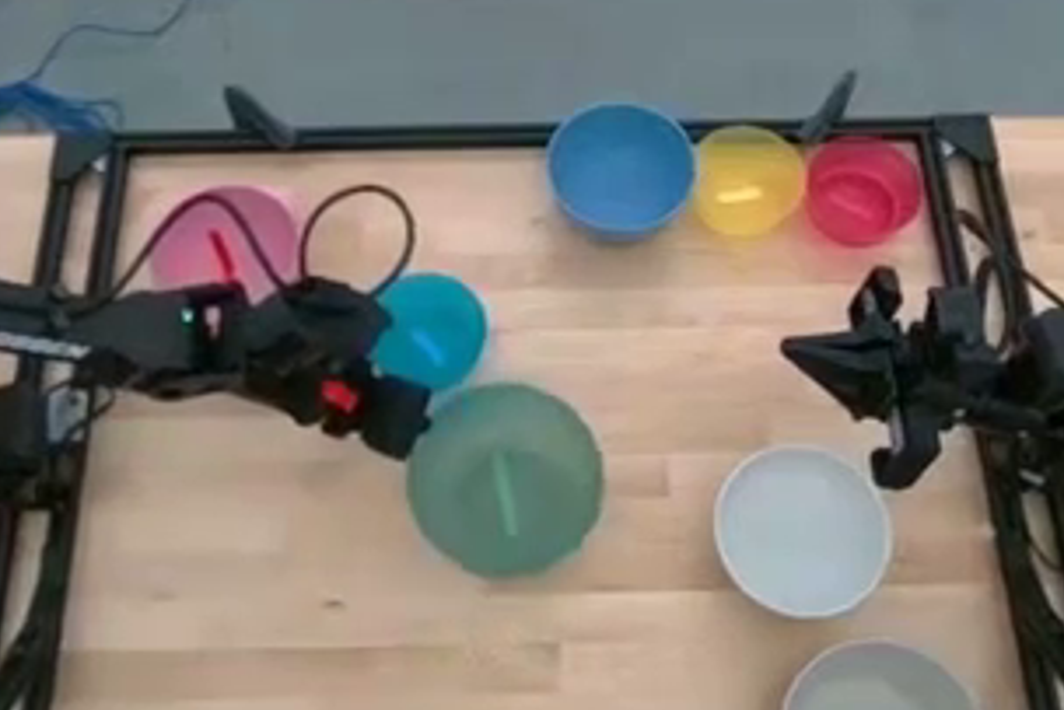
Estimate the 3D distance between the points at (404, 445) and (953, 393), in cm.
41.8
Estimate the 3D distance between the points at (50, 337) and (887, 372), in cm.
58.7
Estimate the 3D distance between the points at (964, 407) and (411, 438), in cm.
42.1
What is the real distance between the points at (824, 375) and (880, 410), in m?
0.048
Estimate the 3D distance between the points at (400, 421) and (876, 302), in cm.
39.2
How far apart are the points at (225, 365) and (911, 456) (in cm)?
49.4
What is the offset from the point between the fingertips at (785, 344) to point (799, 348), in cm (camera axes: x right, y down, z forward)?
0.9, 0.2, -0.8
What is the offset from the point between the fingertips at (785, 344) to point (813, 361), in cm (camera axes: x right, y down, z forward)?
2.0, 1.3, -0.5
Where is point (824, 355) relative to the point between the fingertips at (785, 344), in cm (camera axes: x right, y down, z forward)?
2.6, 0.7, -1.1
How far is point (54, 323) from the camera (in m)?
0.753
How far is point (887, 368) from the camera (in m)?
0.814
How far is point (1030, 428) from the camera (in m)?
0.849
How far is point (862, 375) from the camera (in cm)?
84.1
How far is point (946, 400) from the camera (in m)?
0.834
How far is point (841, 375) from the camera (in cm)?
84.3
